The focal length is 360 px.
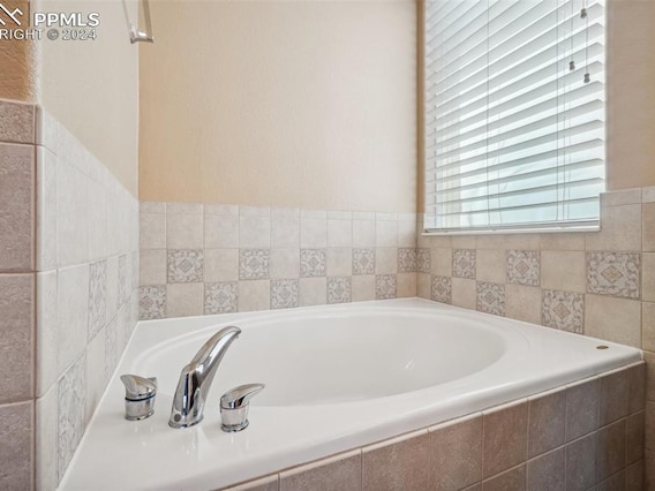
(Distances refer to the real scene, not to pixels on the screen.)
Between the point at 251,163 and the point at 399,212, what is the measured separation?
33.0 inches

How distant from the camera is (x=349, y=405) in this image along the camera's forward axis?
0.68 meters

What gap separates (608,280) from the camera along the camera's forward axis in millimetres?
1149

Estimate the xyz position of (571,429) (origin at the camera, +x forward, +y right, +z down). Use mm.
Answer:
(857, 584, 441)

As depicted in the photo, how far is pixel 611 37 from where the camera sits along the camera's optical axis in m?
1.15

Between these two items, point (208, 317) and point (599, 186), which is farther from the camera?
point (208, 317)

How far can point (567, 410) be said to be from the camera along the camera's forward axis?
2.81ft

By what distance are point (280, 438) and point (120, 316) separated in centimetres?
64

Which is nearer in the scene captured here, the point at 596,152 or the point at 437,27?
the point at 596,152

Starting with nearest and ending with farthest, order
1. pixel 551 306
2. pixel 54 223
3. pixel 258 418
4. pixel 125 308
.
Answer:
1. pixel 54 223
2. pixel 258 418
3. pixel 125 308
4. pixel 551 306

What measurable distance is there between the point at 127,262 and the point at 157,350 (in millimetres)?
292

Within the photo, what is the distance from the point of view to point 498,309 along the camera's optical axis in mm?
1514

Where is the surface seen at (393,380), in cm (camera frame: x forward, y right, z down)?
(154, 29, 59)

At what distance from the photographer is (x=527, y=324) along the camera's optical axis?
1379 mm

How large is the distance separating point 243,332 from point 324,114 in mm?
1098

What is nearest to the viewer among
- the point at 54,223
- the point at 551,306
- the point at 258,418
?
the point at 54,223

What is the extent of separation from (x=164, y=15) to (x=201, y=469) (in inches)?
64.7

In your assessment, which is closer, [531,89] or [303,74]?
[531,89]

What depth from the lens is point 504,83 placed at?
1518mm

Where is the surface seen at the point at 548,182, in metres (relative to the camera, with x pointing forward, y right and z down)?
(1.35, 0.83, -0.24)

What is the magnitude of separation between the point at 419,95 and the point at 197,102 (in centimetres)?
119

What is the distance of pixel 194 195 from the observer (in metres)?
1.50

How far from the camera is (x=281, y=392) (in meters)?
1.44
